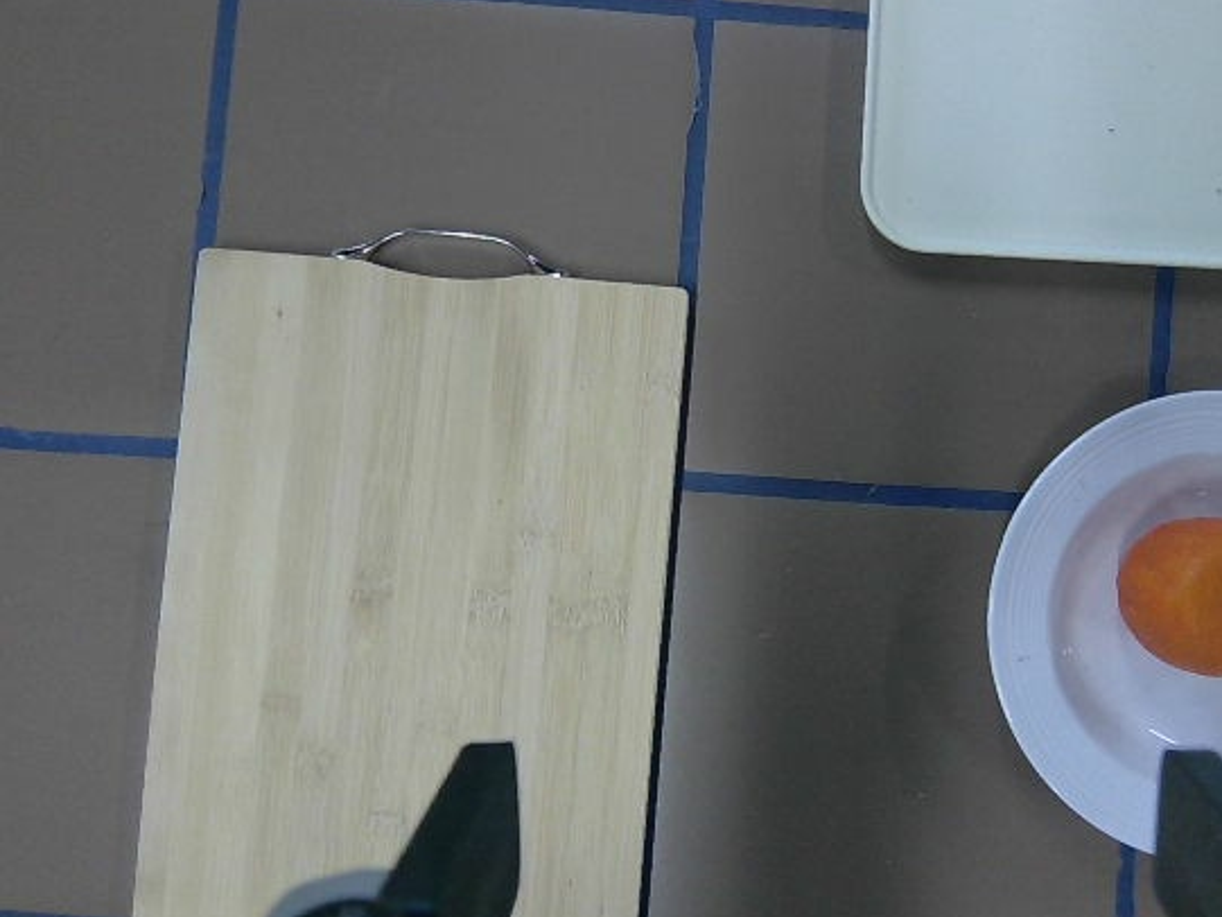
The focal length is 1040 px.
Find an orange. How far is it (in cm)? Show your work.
Location: (1207, 590)
Endpoints: (1207, 518), (1207, 674)
Apparent size = 674 - 518 = 156 px
True size ≈ 7.0 cm
Distance from the camera = focal length × true size / apparent size = 1040 × 7.0 / 156 = 46.7 cm
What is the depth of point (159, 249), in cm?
52.2
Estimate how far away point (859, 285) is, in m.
0.527
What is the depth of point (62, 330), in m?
0.520
